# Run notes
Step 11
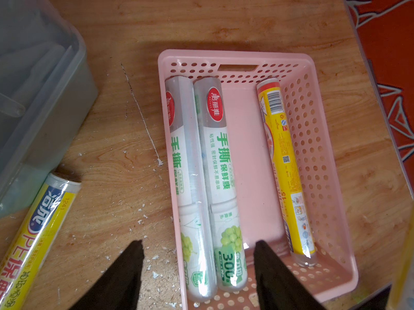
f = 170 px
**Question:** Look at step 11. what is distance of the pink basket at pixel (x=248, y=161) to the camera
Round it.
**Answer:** The range from the camera to the pink basket at pixel (x=248, y=161) is 34cm.

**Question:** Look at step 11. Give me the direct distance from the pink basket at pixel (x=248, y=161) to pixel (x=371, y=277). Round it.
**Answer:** The segment joining the pink basket at pixel (x=248, y=161) and pixel (x=371, y=277) has a length of 35cm.

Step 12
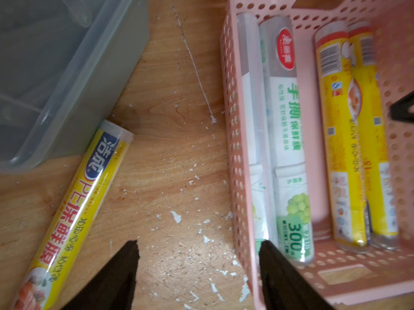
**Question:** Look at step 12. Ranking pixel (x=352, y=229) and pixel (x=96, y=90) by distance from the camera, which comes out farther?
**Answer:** Comparing how far pixel (x=352, y=229) and pixel (x=96, y=90) are from the camera, the farther is pixel (x=352, y=229).

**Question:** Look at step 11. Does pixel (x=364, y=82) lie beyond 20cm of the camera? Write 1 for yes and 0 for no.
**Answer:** 1

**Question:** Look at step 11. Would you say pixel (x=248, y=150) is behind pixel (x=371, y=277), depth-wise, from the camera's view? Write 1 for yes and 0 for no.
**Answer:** 0

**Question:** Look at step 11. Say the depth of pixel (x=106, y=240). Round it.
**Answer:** Pixel (x=106, y=240) sits 25cm from the camera.

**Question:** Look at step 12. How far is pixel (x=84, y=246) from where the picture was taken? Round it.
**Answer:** The distance from the camera to pixel (x=84, y=246) comes out to 22cm.

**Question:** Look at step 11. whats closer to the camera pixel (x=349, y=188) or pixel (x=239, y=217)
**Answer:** Measured from the camera, the closer of pixel (x=349, y=188) and pixel (x=239, y=217) is pixel (x=239, y=217).

